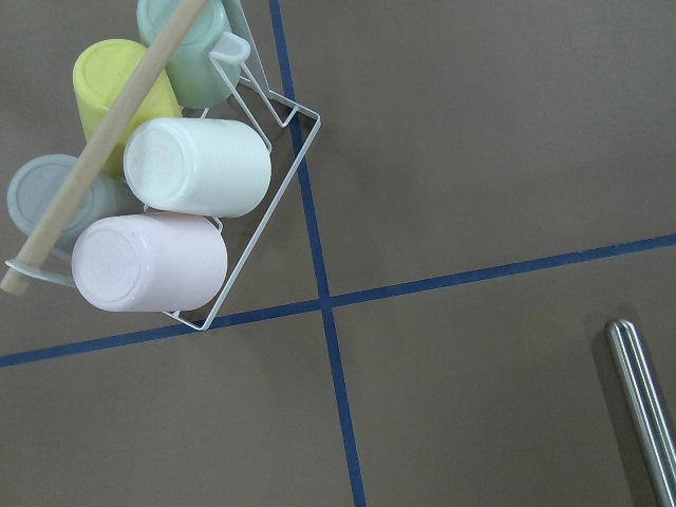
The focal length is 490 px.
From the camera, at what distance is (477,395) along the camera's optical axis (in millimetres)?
425

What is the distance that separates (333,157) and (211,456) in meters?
0.290

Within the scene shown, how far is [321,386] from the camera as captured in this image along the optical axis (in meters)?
0.431

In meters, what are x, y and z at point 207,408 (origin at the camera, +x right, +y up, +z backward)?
(-0.115, -0.133, -0.431)

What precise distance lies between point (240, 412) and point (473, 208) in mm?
278

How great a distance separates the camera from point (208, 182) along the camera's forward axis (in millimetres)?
313

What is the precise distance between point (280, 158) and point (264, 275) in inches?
4.41

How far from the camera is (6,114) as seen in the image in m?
0.487

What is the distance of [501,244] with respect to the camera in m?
0.447

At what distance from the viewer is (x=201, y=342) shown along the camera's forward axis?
1.448ft

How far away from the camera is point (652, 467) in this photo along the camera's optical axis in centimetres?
39.4

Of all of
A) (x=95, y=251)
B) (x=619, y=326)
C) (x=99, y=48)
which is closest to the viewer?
(x=95, y=251)

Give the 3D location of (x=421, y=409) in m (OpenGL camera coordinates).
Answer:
(0.072, -0.132, -0.425)

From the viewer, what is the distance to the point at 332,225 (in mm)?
456

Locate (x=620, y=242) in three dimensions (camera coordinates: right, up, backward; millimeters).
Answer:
(255, 13, -443)

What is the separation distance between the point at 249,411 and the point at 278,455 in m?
0.045

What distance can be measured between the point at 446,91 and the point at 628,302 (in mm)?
255

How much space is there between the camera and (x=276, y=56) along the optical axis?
48.7cm

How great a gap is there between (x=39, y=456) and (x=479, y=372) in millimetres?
392

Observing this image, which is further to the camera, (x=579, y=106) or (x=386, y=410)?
(x=579, y=106)

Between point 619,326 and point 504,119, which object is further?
point 504,119

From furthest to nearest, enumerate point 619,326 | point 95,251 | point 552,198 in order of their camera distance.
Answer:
point 552,198 > point 619,326 > point 95,251

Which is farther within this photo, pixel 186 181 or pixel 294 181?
pixel 294 181
